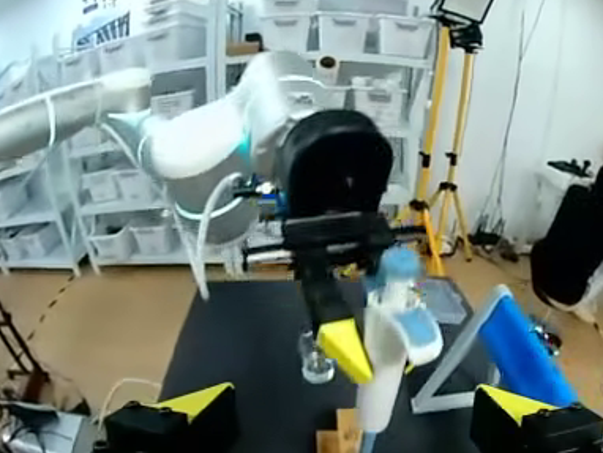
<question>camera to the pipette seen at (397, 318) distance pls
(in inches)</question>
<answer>Roughly 5.7 in</answer>
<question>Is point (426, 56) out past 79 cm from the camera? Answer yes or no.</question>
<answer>Yes</answer>
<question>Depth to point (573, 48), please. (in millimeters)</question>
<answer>Roughly 1781 mm</answer>
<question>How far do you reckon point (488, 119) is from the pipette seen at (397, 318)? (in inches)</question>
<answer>Roughly 101.9 in</answer>
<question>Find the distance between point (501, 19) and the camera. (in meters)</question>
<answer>Roughly 1.799 m</answer>
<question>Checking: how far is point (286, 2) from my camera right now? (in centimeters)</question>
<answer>Roughly 156.4 cm</answer>
